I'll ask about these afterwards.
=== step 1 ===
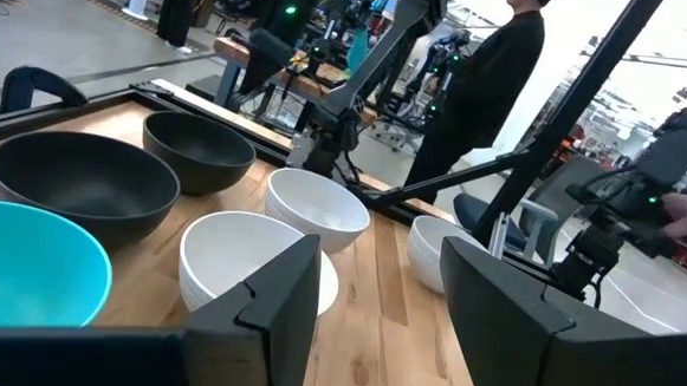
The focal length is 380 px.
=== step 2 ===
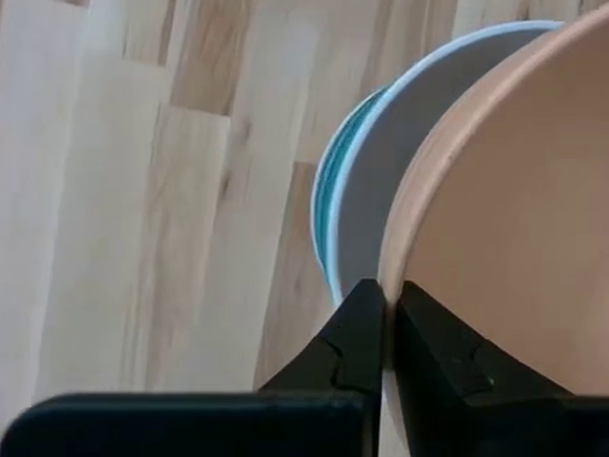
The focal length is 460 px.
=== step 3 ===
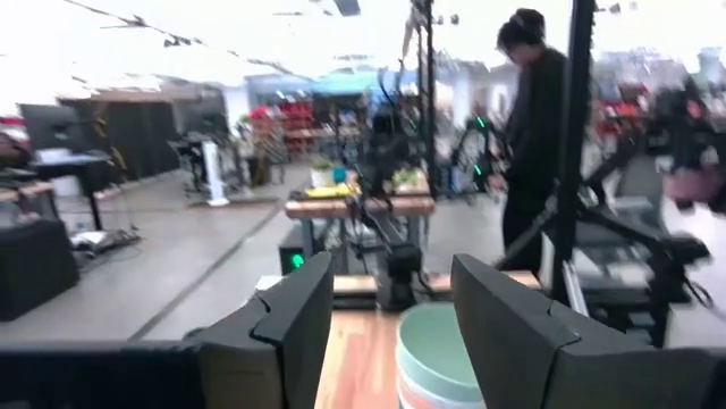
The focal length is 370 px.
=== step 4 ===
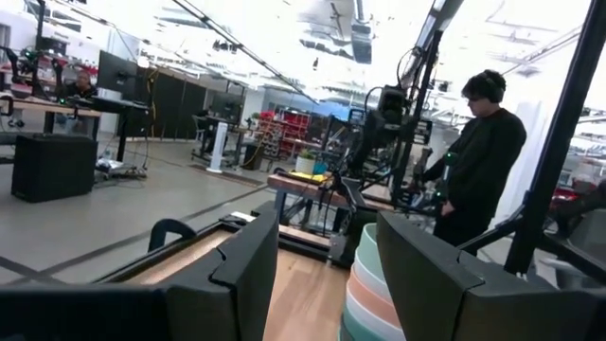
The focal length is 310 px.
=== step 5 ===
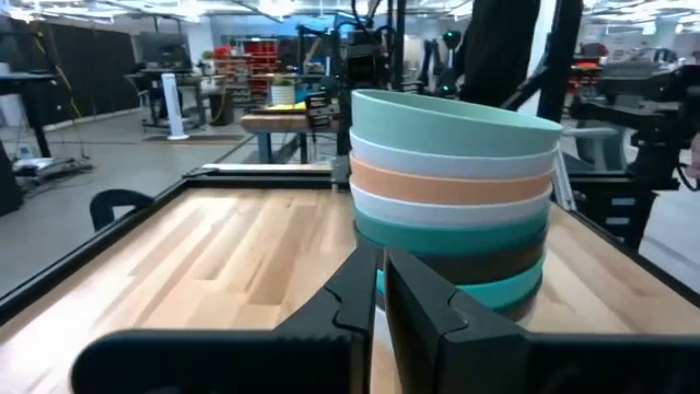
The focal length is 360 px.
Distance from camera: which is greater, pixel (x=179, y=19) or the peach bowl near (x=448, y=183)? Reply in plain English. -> I'd go with pixel (x=179, y=19).
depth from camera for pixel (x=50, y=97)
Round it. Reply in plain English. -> The depth is 372 cm.
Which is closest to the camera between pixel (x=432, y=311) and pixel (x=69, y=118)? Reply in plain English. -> Looks like pixel (x=432, y=311).
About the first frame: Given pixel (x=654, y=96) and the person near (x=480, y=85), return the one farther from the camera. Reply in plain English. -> I'd go with pixel (x=654, y=96).
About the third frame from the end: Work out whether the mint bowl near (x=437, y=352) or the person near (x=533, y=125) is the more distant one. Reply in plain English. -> The person is deeper.
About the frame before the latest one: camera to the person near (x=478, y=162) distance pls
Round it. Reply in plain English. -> Depth: 162 cm.
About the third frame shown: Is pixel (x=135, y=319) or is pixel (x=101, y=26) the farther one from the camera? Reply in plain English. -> That would be pixel (x=101, y=26).
